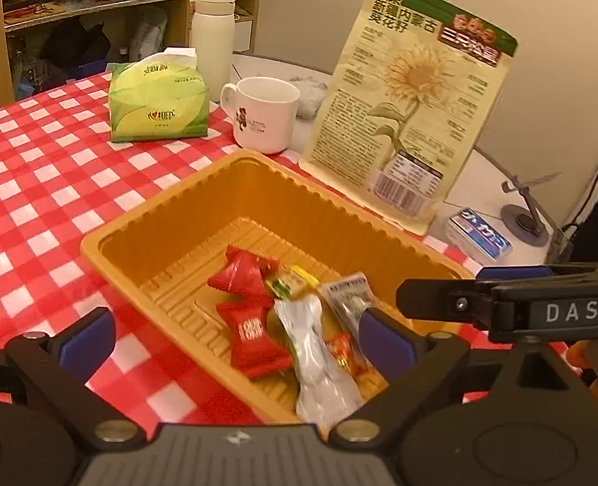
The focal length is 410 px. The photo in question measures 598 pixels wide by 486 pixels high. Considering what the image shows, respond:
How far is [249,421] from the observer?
290mm

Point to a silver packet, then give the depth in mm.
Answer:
(317, 360), 312 mm

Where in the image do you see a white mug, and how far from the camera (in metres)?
(261, 114), 0.496 metres

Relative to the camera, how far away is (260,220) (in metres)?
0.442

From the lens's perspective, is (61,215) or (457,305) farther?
(61,215)

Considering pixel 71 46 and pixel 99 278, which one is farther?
pixel 71 46

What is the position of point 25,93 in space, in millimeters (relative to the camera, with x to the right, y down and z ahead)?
(-780, -428, 945)

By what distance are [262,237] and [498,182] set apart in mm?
438

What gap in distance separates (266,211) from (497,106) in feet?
2.791

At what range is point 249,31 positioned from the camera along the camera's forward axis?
136.8 centimetres

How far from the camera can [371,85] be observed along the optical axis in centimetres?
46.7

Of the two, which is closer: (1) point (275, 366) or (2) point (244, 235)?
(1) point (275, 366)

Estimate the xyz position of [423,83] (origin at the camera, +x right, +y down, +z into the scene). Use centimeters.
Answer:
(14.7, -17.8, 43.4)

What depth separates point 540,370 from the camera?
3.26 inches

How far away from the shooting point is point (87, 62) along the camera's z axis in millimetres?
1137

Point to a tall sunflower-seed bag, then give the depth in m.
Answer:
(408,105), 0.447 m

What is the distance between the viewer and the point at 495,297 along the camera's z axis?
13.8cm

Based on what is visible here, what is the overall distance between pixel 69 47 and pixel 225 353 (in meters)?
1.259

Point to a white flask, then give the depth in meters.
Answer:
[212, 45], 0.571 meters

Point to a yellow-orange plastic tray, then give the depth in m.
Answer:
[160,222], 0.350 m

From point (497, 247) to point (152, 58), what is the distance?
1.639 feet

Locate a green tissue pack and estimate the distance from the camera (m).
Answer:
[156,102], 0.484 m

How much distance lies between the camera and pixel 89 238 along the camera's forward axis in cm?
29.6
